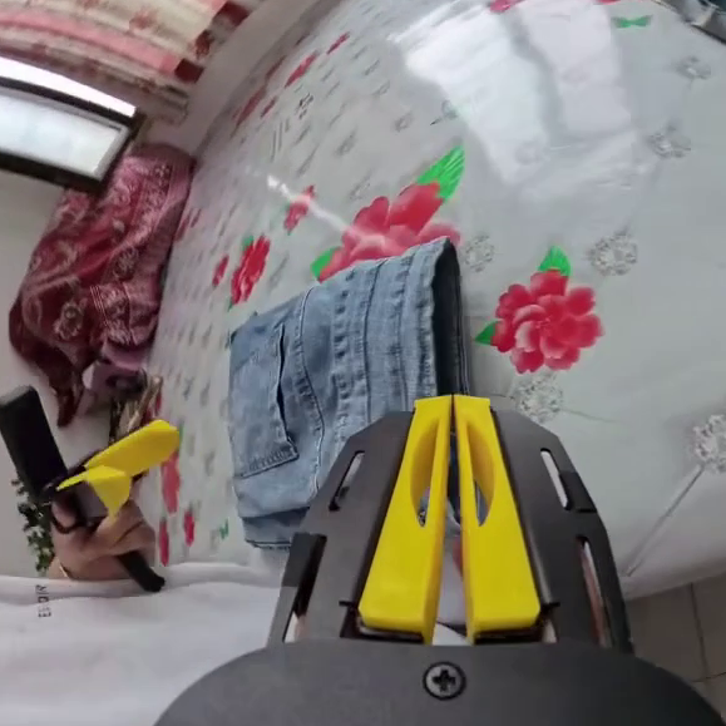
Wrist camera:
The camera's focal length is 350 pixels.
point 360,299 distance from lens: 0.290 meters
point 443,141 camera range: 0.379 meters
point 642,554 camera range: 0.157 meters
